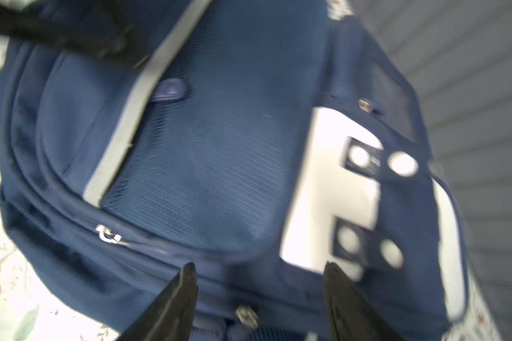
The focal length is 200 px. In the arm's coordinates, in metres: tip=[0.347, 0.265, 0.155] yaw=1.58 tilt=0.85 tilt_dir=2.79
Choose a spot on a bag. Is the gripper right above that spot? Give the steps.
Bag: at (253, 169)
Going straight down, the gripper lands at: (241, 264)
Offset right in the image ~ 0.004 m
Offset up in the image ~ 0.054 m
Image right, in the arm's axes = (cos(yaw), sin(yaw)) = (cos(1.58), sin(1.58)) = (-0.009, 1.000)
Image up, in the arm's axes = (-sin(yaw), cos(yaw)) = (-1.000, -0.009)
Move = offset right * image right + offset up * image up = 0.004 * (-0.009, 1.000) + 0.054 * (-1.000, -0.009) = (-0.054, 0.004) m
New position = tip + move = (0.347, 0.265) + (-0.054, 0.004) = (0.293, 0.269) m
Distance to move = sqrt((-0.054)**2 + 0.004**2) = 0.054 m
Lined up (within 0.02 m)? 0.054 >= 0.02, so no
